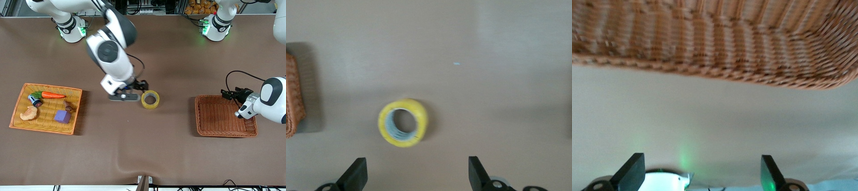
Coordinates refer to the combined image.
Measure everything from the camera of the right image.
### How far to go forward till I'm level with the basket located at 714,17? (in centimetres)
4.7 cm

